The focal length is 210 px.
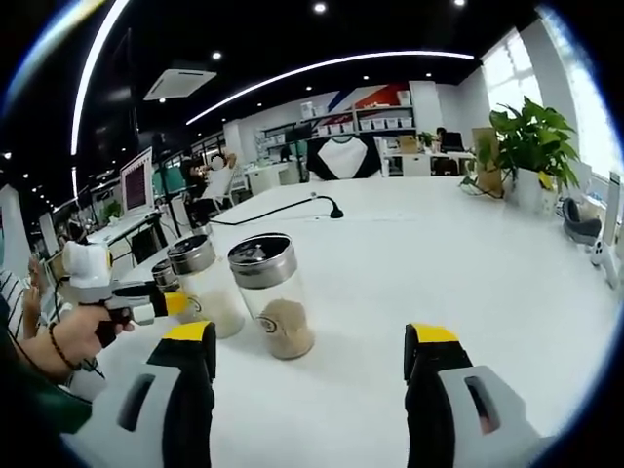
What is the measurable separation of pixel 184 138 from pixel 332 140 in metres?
1.635

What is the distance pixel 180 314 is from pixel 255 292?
21.7 centimetres

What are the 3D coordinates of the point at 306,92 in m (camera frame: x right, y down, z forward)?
(-0.099, -3.760, 4.538)

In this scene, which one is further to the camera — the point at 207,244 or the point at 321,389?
the point at 207,244

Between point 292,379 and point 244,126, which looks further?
point 244,126

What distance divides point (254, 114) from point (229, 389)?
21.009ft

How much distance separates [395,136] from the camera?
4.047 meters

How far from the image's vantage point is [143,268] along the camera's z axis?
43.9 cm

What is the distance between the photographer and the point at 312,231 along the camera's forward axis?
48.7cm

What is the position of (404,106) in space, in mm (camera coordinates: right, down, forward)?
(2129, -2878, 3666)

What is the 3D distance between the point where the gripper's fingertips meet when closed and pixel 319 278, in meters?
0.182

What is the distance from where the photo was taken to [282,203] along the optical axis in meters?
0.800

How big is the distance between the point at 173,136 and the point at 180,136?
122mm

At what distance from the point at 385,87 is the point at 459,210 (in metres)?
5.079

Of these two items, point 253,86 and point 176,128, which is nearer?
point 176,128

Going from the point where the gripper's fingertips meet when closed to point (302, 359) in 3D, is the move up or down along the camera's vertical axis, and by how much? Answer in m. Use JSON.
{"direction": "down", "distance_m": 0.073}

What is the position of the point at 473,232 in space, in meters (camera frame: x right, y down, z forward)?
(0.346, -0.002, 0.335)

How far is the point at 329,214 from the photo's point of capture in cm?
57.5

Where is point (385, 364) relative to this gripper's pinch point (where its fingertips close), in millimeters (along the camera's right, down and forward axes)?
(60, 69, 29)

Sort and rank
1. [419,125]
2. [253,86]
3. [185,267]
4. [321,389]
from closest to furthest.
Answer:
1. [321,389]
2. [185,267]
3. [253,86]
4. [419,125]

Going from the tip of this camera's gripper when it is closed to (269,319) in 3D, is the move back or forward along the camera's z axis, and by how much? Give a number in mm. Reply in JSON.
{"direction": "forward", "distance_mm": 30}

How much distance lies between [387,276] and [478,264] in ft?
0.527

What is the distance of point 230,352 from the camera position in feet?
0.639

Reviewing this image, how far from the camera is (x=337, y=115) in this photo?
4508mm

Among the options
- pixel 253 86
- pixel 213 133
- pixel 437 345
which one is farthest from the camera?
pixel 213 133

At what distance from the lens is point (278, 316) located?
15.7 centimetres

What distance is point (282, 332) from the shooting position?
165 millimetres
